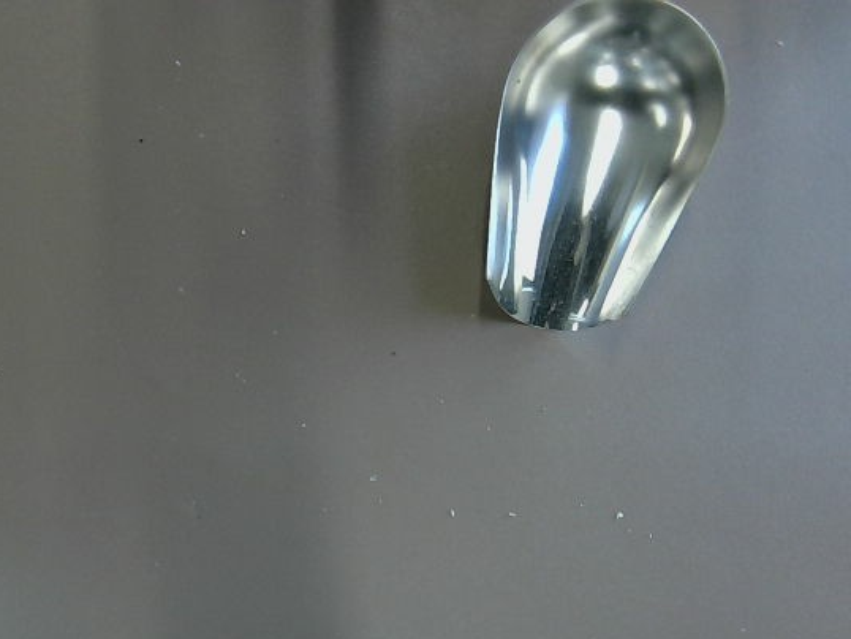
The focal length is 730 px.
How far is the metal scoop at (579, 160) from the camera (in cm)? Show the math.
True size ~ 9.2 cm
Opposite edges: (493, 148), (698, 177)
Size in pixels = sqrt((698 - 493)**2 + (177 - 148)**2) = 207 px
Depth = focal length * true size / size in pixels = 730 * 9.2 / 207 = 32.4 cm
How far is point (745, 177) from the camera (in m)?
0.352
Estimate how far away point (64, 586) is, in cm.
36.6
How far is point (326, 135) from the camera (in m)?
0.362
